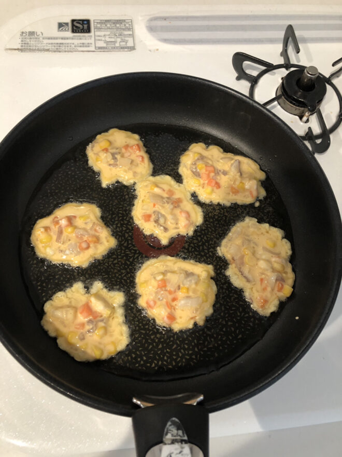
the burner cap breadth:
4.8 centimeters
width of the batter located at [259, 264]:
5.8 centimeters
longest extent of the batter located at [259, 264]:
8.2 centimeters
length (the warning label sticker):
12.2 centimeters
